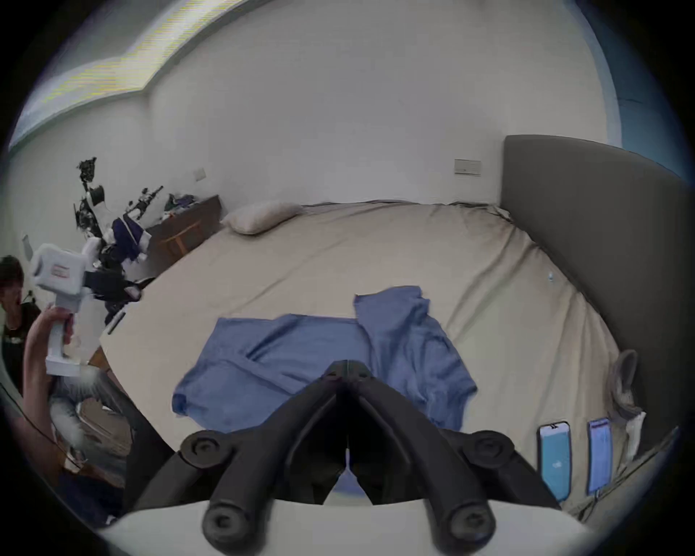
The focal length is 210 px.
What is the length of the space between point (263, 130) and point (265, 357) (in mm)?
1517

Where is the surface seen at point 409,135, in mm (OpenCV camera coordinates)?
(378, -870, 1025)

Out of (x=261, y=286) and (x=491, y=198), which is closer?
(x=261, y=286)

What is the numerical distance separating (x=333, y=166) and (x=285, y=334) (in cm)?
118.4

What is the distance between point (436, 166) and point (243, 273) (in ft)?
4.05

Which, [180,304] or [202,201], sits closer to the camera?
[180,304]

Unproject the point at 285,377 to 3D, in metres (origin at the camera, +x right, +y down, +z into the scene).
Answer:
(-0.124, 0.197, 0.371)

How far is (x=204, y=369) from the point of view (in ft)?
1.26

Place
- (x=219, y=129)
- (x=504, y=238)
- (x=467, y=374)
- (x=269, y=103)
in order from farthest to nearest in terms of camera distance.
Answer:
(x=219, y=129), (x=269, y=103), (x=504, y=238), (x=467, y=374)

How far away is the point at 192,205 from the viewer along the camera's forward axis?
4.460 feet

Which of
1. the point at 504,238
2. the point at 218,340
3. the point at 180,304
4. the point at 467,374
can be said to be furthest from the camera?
the point at 504,238

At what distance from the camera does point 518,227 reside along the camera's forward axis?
2.785 ft

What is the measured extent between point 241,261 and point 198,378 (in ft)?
1.90

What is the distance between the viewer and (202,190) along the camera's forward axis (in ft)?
5.16

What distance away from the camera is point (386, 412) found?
0.06m

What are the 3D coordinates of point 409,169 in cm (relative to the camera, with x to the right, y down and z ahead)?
(39.2, -69.1, 115.5)

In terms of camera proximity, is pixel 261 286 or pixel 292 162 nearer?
pixel 261 286

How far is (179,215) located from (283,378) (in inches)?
63.37

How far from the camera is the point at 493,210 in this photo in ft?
3.36

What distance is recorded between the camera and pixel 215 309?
579mm

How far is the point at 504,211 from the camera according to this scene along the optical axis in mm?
953

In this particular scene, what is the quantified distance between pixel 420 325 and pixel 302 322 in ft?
0.92

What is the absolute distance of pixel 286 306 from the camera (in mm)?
557
